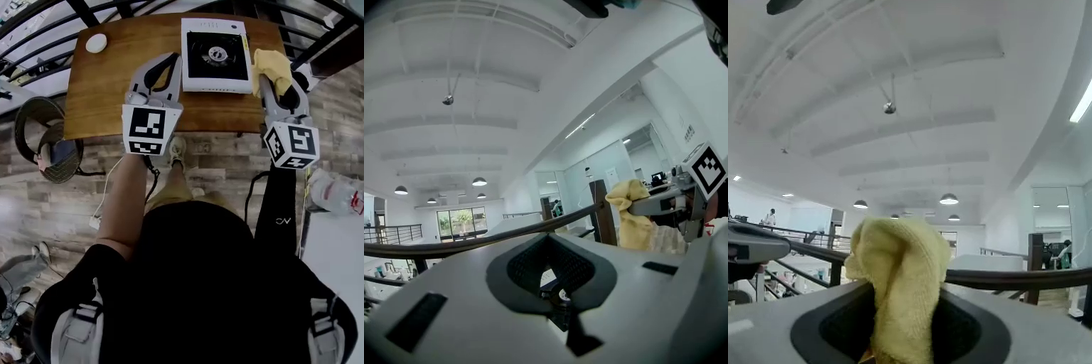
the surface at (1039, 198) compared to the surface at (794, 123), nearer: The surface at (1039, 198)
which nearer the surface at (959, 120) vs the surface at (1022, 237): The surface at (1022, 237)
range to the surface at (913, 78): 2.4 m
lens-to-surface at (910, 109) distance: 3.1 m
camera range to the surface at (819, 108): 3.0 m
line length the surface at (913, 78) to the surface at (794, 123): 3.1 m
